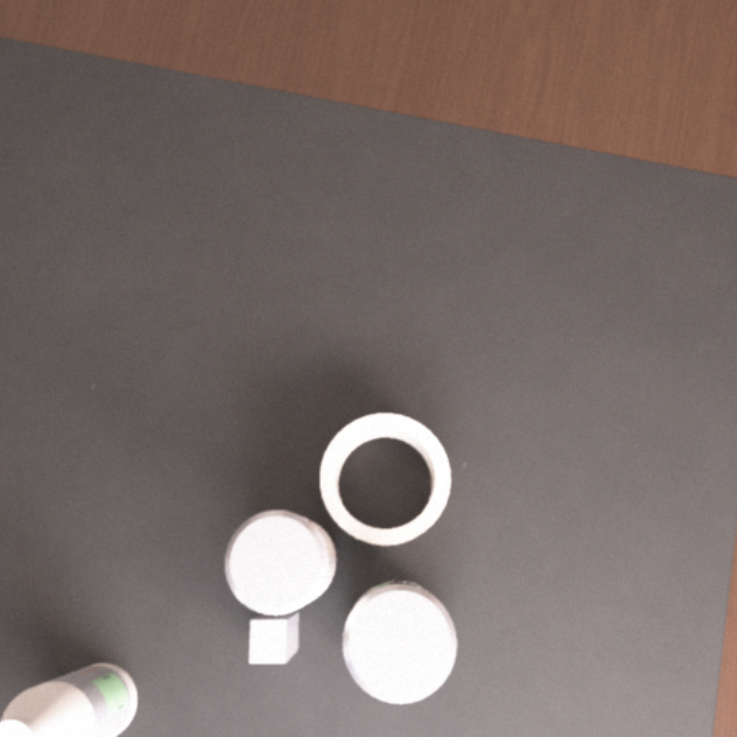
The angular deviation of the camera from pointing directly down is 13°.
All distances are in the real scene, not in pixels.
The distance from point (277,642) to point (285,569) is 6.1 centimetres.
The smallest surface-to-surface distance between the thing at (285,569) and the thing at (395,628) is 2.6 centimetres.
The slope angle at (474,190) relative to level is 0°.
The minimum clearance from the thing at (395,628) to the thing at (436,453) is 2.7 centimetres.
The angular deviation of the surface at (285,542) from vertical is 90°.
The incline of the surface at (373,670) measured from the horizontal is 0°.
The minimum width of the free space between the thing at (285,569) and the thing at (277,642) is 0.6 centimetres.
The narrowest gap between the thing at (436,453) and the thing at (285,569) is 1.2 centimetres.
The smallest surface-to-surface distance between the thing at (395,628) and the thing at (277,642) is 3.9 centimetres.
